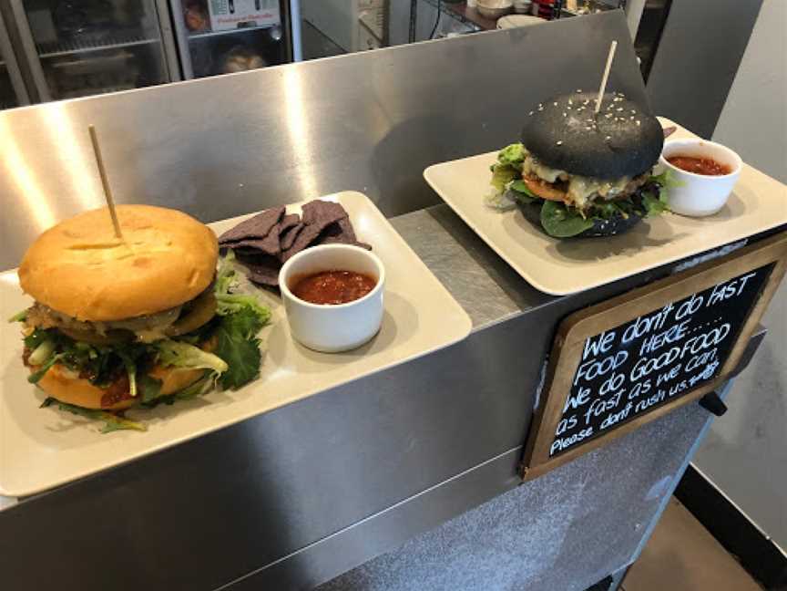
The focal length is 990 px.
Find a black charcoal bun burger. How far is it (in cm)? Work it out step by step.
Pixel: (586, 165)
Edge pixels: (493, 181), (660, 152)
Size in the image = sqrt((660 - 493)**2 + (181 - 152)**2) = 169 px
True size ~ 11.4 cm
Distance from the camera = focal length * true size / size in the image = 990 * 11.4 / 169 = 66.8 cm
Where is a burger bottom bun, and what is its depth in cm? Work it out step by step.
Pixel: (95, 394)
Edge pixels: (38, 387), (200, 378)
Size in the image = sqrt((200 - 38)**2 + (387 - 378)**2) = 162 px
True size ~ 8.8 cm
Distance from the camera = focal length * true size / size in the image = 990 * 8.8 / 162 = 53.8 cm
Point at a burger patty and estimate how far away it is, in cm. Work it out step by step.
Pixel: (128, 326)
Edge pixels: (28, 326), (214, 314)
Size in the image = sqrt((214 - 28)**2 + (326 - 314)**2) = 186 px
True size ~ 10.2 cm
Distance from the camera = focal length * true size / size in the image = 990 * 10.2 / 186 = 54.3 cm
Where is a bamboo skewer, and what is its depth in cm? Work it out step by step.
Pixel: (105, 181)
Edge pixels: (90, 125), (120, 239)
Size in the image = sqrt((120 - 90)**2 + (239 - 125)**2) = 118 px
True size ~ 6.3 cm
Distance from the camera = focal length * true size / size in the image = 990 * 6.3 / 118 = 52.9 cm
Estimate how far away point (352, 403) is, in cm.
60.7
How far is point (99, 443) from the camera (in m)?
0.529
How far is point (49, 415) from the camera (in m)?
0.541
